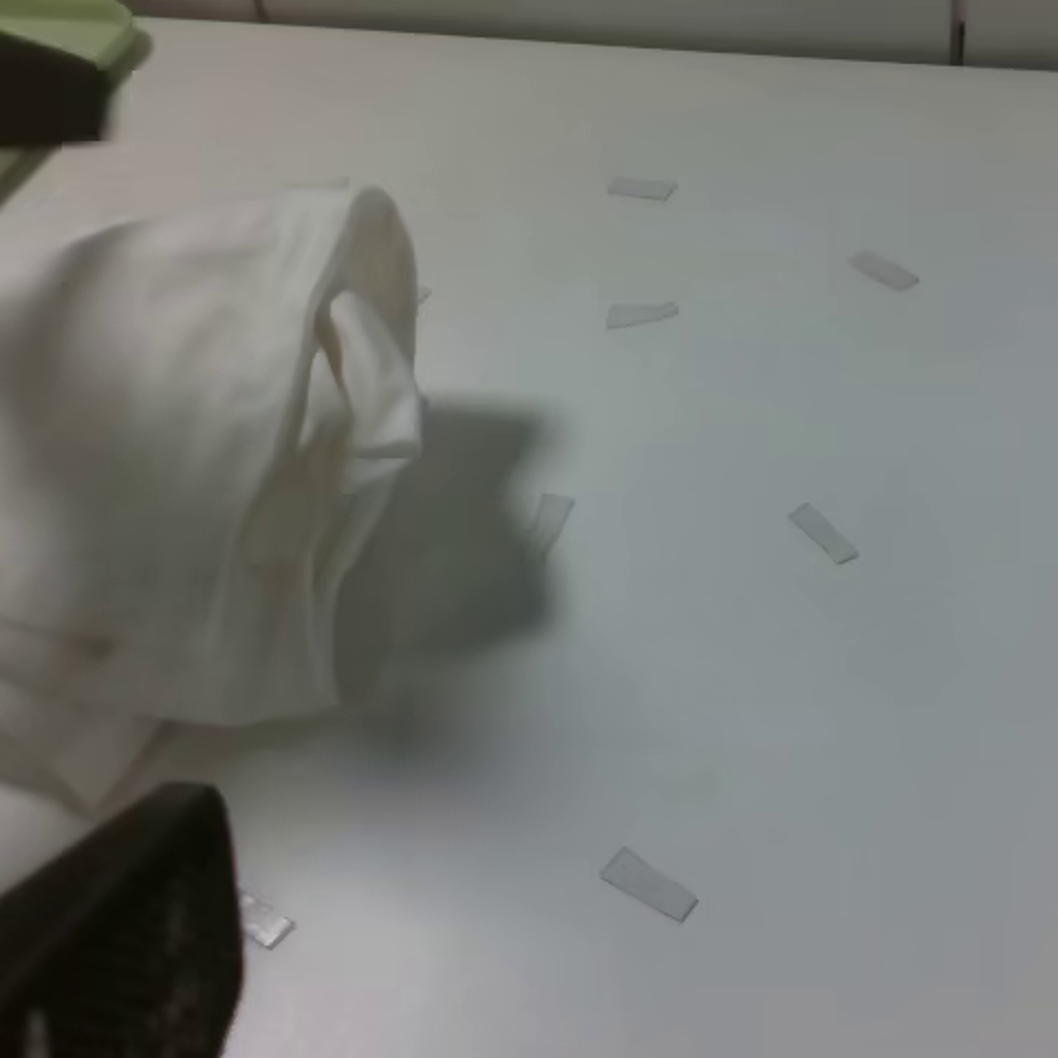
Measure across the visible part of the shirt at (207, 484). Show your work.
True size ≈ 15.1 cm
Endpoints: (207, 212), (207, 724)
Size in the image = 724 − 212 = 512 px
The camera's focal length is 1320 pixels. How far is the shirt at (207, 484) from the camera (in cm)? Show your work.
Distance from the camera = focal length × true size / size in the image = 1320 × 15.1 / 512 = 38.9 cm
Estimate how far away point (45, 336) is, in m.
0.361
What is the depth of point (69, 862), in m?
0.101
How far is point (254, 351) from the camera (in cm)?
37.1
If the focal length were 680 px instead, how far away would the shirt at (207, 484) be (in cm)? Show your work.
Distance from the camera = focal length × true size / size in the image = 680 × 15.1 / 512 = 20.1 cm
